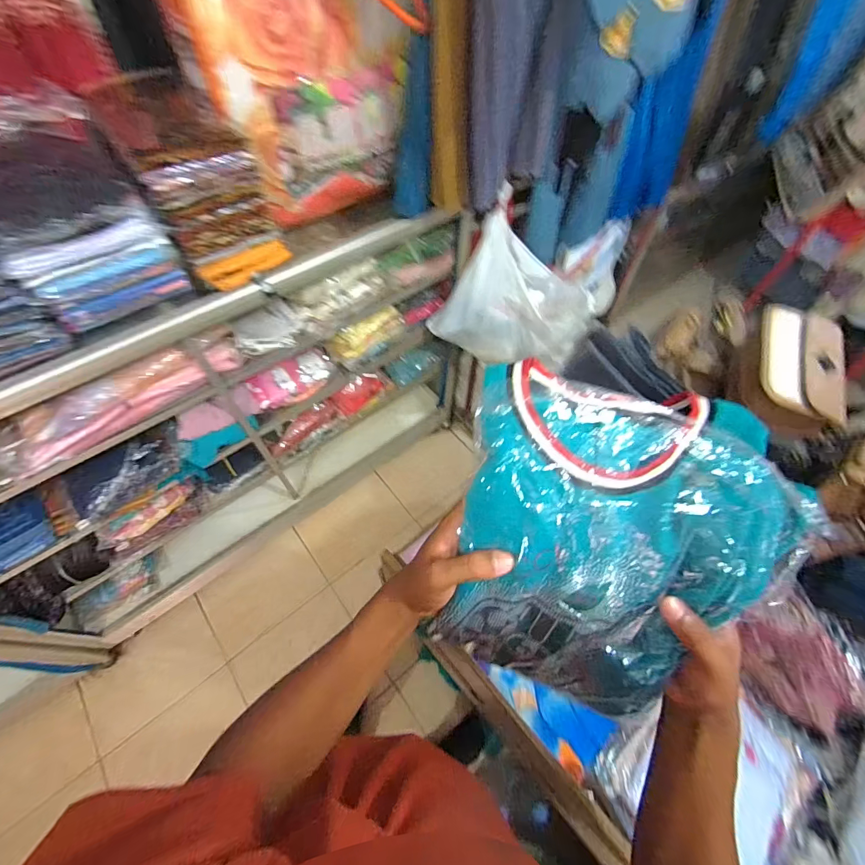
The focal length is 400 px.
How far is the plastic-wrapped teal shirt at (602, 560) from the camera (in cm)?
34.1
